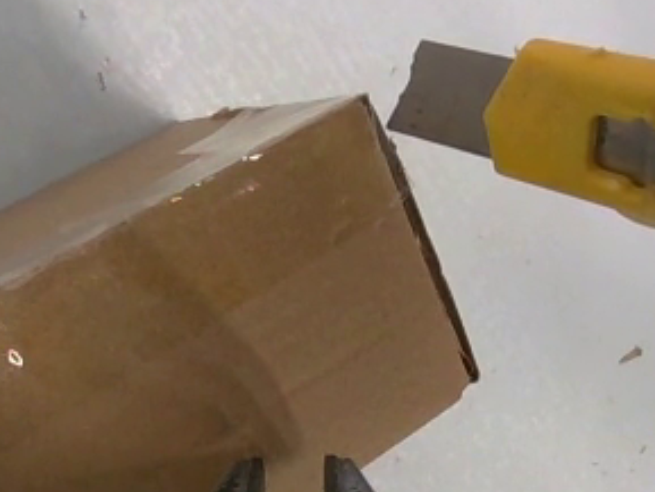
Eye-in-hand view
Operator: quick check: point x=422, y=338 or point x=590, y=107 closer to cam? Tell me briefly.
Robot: That would be point x=590, y=107.
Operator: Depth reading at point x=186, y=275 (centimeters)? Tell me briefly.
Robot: About 14 cm from the camera.
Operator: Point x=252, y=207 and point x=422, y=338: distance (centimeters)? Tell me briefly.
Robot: Roughly 4 cm.
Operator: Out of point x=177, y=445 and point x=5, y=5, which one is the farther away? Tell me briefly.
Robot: Point x=5, y=5 is deeper.
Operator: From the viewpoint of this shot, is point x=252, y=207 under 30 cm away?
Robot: Yes.
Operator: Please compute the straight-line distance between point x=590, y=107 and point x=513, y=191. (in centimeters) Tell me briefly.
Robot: Estimated: 18 cm.
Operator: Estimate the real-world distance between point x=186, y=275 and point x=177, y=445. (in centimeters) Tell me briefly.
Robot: I'd say 3 cm.
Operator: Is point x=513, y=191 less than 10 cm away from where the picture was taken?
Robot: No.
